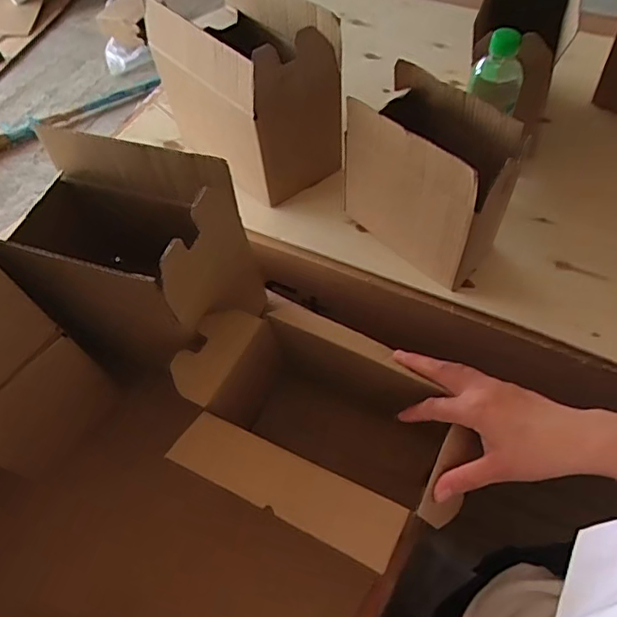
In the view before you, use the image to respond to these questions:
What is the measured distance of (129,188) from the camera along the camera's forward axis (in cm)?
57.8

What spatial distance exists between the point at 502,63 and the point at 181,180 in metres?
0.415

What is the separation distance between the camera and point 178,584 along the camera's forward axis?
533 mm

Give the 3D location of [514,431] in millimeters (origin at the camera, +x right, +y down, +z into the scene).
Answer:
(151, 90, 393)

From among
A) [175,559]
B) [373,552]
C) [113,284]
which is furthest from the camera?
[175,559]

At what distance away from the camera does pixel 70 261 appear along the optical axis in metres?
0.449

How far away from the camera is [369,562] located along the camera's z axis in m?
0.369

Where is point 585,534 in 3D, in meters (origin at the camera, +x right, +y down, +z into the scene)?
(0.181, 0.148, 0.352)

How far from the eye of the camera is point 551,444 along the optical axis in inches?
15.24

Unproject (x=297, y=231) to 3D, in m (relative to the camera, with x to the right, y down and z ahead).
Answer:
(-0.015, -0.108, 0.751)

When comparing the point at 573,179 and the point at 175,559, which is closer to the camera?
the point at 175,559

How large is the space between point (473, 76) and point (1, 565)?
0.749 metres

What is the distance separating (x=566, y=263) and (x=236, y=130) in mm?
457

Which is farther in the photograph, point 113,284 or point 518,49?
point 518,49

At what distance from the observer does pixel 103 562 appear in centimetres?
52.2

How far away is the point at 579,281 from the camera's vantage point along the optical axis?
2.175 feet

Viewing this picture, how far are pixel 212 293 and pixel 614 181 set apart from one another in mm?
597

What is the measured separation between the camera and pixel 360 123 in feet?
2.018

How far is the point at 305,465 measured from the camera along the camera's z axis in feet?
1.386

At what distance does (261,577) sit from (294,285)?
392 mm

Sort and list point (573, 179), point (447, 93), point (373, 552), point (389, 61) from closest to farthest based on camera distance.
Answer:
1. point (373, 552)
2. point (447, 93)
3. point (573, 179)
4. point (389, 61)

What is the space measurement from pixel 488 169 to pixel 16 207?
198.3cm

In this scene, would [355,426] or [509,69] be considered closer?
[355,426]
